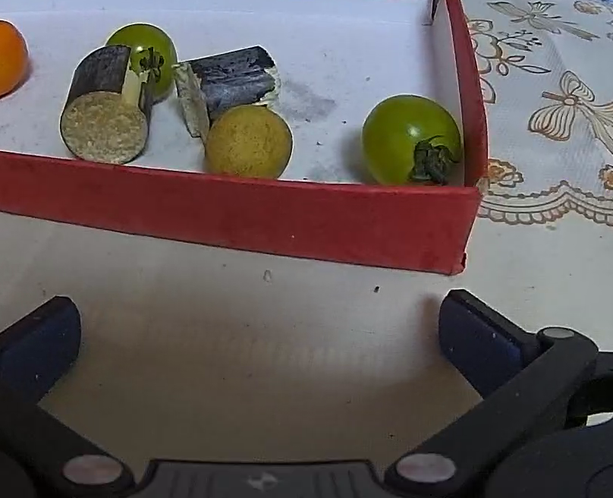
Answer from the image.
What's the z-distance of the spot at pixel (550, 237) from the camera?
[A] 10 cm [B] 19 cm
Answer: [B]
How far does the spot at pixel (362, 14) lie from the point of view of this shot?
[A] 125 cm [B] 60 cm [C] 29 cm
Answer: [C]
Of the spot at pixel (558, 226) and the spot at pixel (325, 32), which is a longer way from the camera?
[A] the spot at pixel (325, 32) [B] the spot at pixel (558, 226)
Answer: [A]
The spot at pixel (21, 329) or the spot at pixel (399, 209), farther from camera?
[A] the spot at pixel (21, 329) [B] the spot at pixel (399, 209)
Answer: [B]
